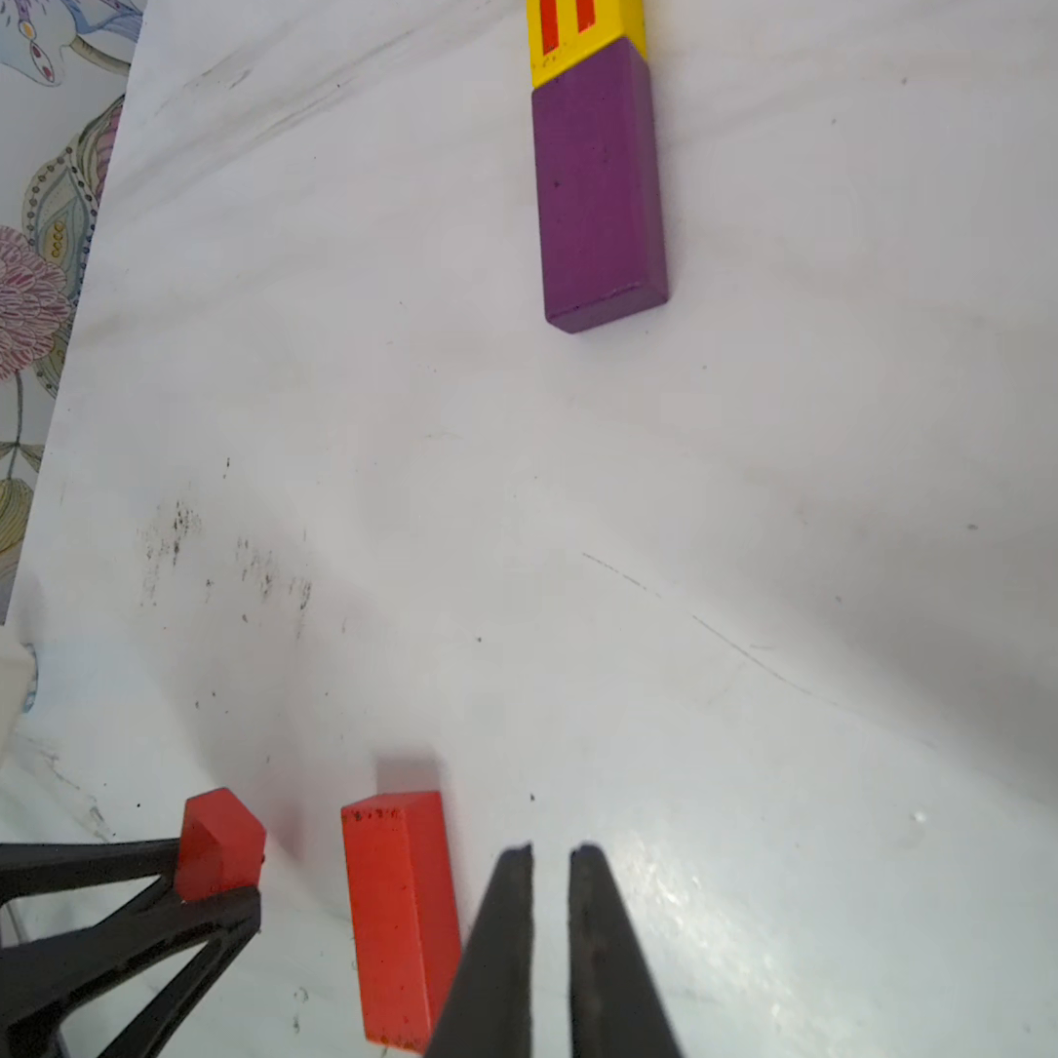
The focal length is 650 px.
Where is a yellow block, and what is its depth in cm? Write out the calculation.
Position in the image: (575, 35)
Endpoints: (529, 22), (642, 11)
Span in pixels = sqrt((642 - 529)^2 + (22 - 11)^2) = 114 px
Actual span: about 3.0 cm
Distance = focal length * actual span / span in pixels = 650 * 3.0 / 114 = 17.1 cm
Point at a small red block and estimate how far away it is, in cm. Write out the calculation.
Position in the image: (406, 928)
Endpoints: (354, 928), (458, 917)
Span in pixels = sqrt((458 - 354)^2 + (928 - 917)^2) = 105 px
Actual span: about 3.0 cm
Distance = focal length * actual span / span in pixels = 650 * 3.0 / 105 = 18.6 cm
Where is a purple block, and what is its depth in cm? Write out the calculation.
Position in the image: (595, 124)
Endpoints: (537, 190), (657, 180)
Span in pixels = sqrt((657 - 537)^2 + (190 - 180)^2) = 120 px
Actual span: about 3.1 cm
Distance = focal length * actual span / span in pixels = 650 * 3.1 / 120 = 16.8 cm
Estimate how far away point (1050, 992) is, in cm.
11.1
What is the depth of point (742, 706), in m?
0.144
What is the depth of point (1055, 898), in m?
0.112
